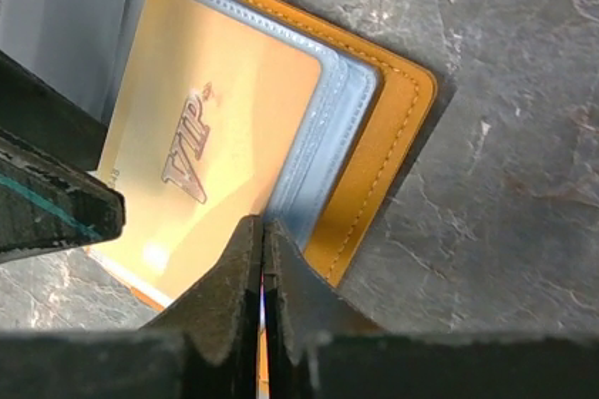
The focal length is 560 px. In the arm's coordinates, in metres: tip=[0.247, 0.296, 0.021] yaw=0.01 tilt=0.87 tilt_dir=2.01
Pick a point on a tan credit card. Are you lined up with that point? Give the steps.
Tan credit card: at (212, 101)
Spot straight below the gripper: (279, 221)
Offset right in the picture ≈ -0.015 m
Offset up in the picture ≈ 0.034 m
Picture right, in the arm's axes = (cos(yaw), sin(yaw)) = (cos(0.01), sin(0.01)) = (1.000, 0.010)
Picture up, in the arm's axes = (-sin(yaw), cos(yaw)) = (-0.010, 1.000)
Move = offset right × picture right + offset up × picture up = -0.015 × (1.000, 0.010) + 0.034 × (-0.010, 1.000) = (-0.015, 0.034) m
Target = tip + move = (0.247, 0.296) + (-0.015, 0.034) = (0.232, 0.330) m
Distance to move = √((-0.015)² + 0.034²) = 0.037 m
Lined up (within 0.02 m)? 0.037 ≥ 0.02, so no
